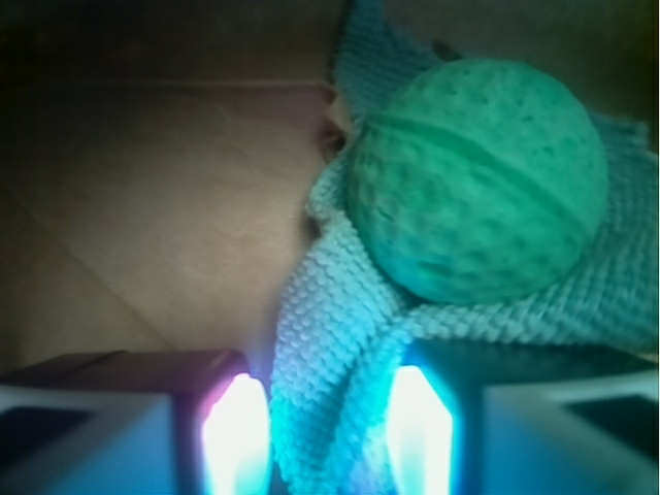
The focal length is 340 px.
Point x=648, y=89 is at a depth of 89 mm.
